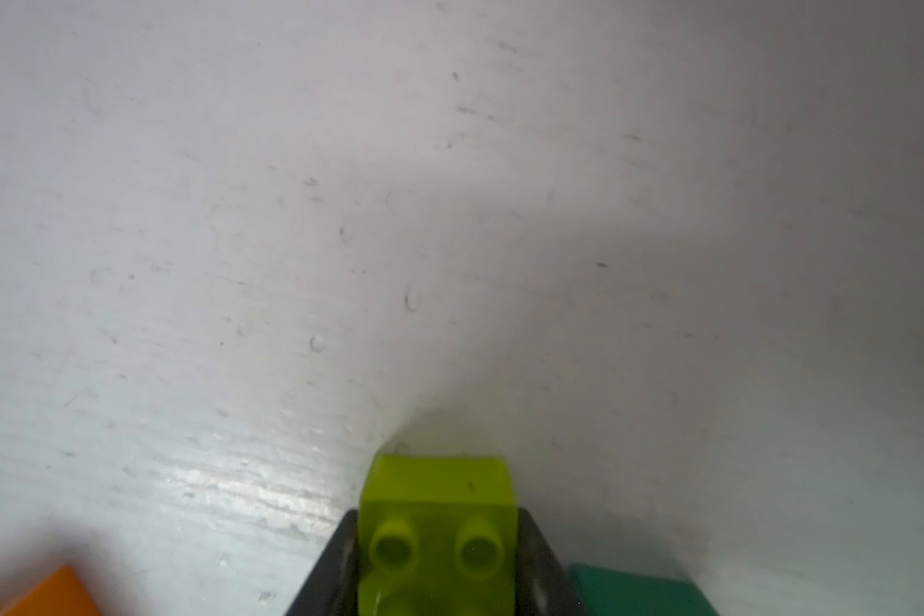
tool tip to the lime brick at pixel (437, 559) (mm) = 17
